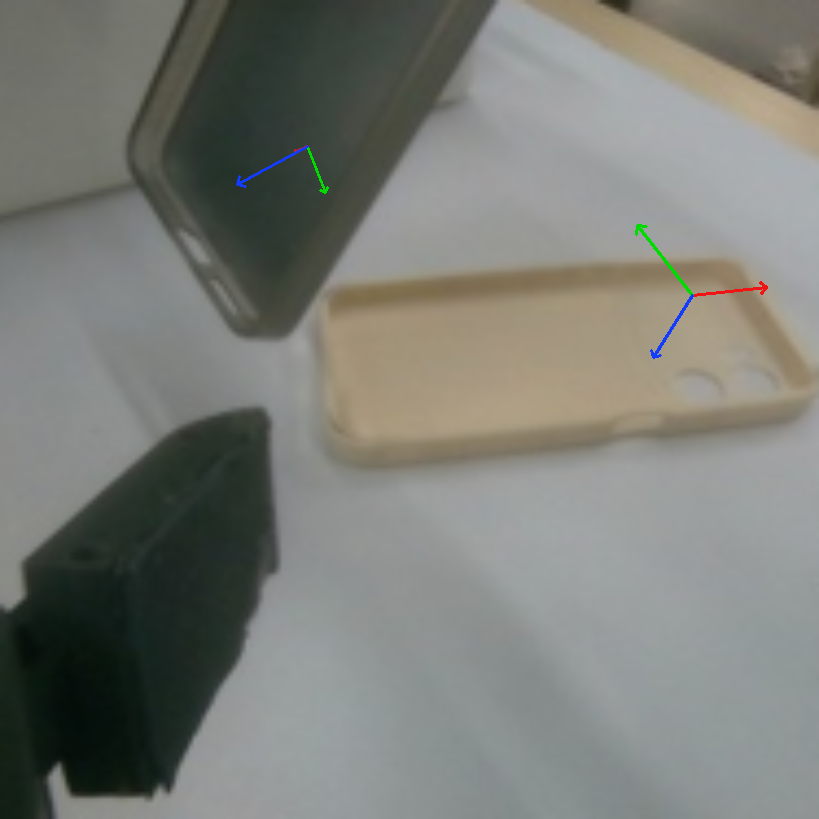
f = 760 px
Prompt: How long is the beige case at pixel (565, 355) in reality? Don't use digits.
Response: Seven inches.

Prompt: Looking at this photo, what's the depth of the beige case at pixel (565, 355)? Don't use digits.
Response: Eleven inches.

